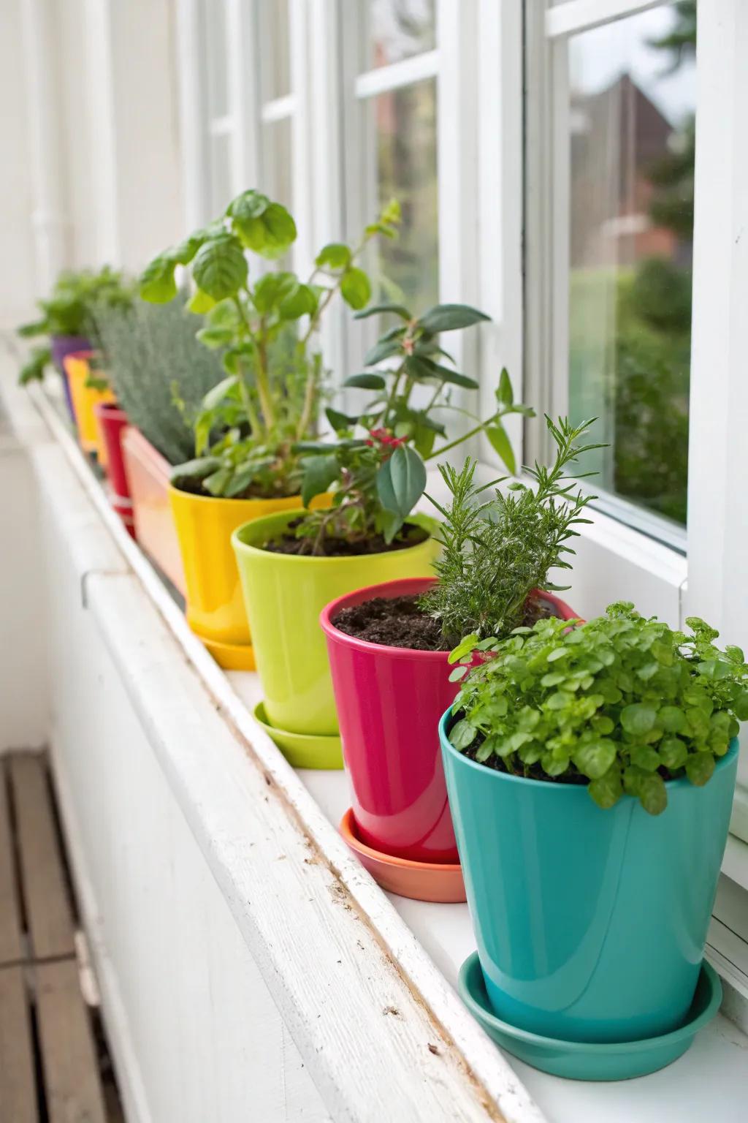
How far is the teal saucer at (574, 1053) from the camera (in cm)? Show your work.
Opposite edges: (458, 989), (722, 1001)
Actual span ≈ 13.3 cm
Span in pixels = √((722 - 458)² + (1001 - 989)²) = 264 px
Focal length ≈ 1120 px
Depth = focal length × actual span / span in pixels = 1120 × 13.3 / 264 = 56.4 cm
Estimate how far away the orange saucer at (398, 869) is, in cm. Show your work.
Opposite edges: (341, 835), (466, 900)
Actual span ≈ 9.3 cm
Span in pixels = √((466 - 341)² + (900 - 835)²) = 141 px
Depth = focal length × actual span / span in pixels = 1120 × 9.3 / 141 = 73.9 cm
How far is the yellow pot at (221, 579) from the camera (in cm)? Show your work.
Opposite edges: (235, 499), (235, 670)
Actual span ≈ 17.8 cm
Span in pixels = 670 - 499 = 171 px
Depth = focal length × actual span / span in pixels = 1120 × 17.8 / 171 = 116.6 cm
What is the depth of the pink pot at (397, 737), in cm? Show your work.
Opposite edges: (379, 585), (425, 863)
Actual span ≈ 18.1 cm
Span in pixels = √((425 - 379)² + (863 - 585)²) = 282 px
Depth = focal length × actual span / span in pixels = 1120 × 18.1 / 282 = 71.9 cm
